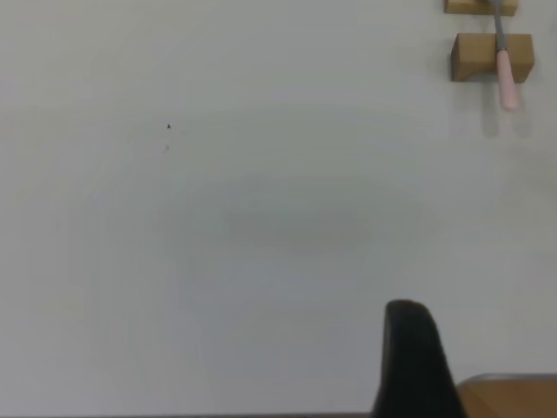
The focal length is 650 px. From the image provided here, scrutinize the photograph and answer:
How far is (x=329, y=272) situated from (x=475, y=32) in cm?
26.6

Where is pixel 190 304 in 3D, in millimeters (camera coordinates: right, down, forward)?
(-65, 71, 492)

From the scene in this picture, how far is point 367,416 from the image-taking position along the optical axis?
8.8cm

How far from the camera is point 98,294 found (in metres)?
0.499

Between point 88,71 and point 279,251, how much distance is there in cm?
24.6

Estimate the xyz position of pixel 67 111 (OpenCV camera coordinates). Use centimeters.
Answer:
(-18.1, -8.4, 57.2)

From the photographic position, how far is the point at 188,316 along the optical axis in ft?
1.601

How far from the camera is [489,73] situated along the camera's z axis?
1.821 ft

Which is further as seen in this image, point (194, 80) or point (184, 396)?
point (194, 80)

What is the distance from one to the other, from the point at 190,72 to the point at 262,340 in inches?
9.90

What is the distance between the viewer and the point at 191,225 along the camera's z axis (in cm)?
52.0

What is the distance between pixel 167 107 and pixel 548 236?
33.0cm

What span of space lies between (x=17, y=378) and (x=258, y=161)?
24.1 cm

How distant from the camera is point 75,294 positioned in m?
0.500

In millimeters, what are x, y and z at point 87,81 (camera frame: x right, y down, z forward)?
(-169, -113, 585)

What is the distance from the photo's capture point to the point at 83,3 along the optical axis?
624 millimetres

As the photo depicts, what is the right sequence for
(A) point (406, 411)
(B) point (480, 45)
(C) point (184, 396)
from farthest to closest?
(B) point (480, 45) > (C) point (184, 396) > (A) point (406, 411)

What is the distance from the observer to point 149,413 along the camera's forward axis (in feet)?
1.510

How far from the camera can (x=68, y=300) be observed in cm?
49.8

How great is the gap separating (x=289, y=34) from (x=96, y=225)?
0.242 meters

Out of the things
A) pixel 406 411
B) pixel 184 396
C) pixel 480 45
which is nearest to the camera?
pixel 406 411

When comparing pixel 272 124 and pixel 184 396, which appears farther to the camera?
pixel 272 124

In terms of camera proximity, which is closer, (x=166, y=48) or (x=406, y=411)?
(x=406, y=411)
